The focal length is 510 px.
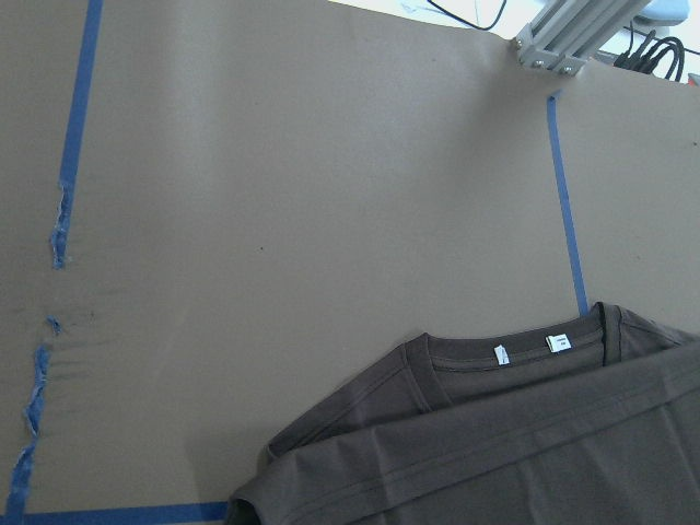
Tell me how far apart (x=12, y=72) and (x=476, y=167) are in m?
0.353

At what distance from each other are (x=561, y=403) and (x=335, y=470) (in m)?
0.186

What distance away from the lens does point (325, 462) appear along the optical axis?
326mm

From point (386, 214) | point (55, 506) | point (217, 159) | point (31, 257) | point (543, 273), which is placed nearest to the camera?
point (55, 506)

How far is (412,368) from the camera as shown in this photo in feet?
1.189

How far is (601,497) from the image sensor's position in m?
0.377

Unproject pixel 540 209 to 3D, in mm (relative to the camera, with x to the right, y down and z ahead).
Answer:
(167, -49, 446)

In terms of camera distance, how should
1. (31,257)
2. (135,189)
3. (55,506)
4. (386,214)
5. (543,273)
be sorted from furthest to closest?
1. (543,273)
2. (386,214)
3. (135,189)
4. (31,257)
5. (55,506)

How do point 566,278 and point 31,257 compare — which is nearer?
point 31,257

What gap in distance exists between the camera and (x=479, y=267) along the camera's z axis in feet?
1.339

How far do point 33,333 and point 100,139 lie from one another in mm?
135

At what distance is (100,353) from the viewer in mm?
307

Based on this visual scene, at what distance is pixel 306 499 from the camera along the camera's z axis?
1.038ft

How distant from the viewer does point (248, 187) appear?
0.369 meters

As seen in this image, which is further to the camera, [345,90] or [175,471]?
[345,90]

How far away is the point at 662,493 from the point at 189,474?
0.355m

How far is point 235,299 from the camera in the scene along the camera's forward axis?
342 millimetres

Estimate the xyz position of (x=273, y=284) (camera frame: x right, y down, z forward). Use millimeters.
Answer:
(-53, 13, 352)

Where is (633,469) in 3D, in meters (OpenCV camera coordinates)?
(0.220, 0.159, 0.393)

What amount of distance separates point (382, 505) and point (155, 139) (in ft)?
0.958

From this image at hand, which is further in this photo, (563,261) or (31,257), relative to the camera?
(563,261)

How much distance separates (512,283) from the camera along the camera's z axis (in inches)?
16.26

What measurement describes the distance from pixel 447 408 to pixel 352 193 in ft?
0.573
